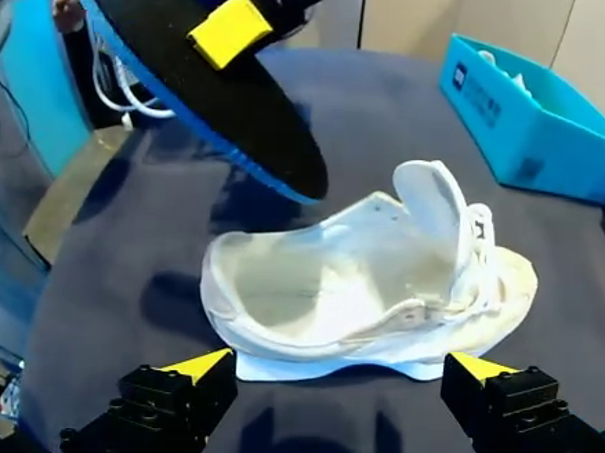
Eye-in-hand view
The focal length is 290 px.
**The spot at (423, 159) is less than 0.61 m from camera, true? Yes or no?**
yes

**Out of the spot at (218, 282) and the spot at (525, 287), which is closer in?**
the spot at (218, 282)

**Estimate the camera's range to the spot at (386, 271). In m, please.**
0.198 m

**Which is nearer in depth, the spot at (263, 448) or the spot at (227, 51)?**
the spot at (227, 51)

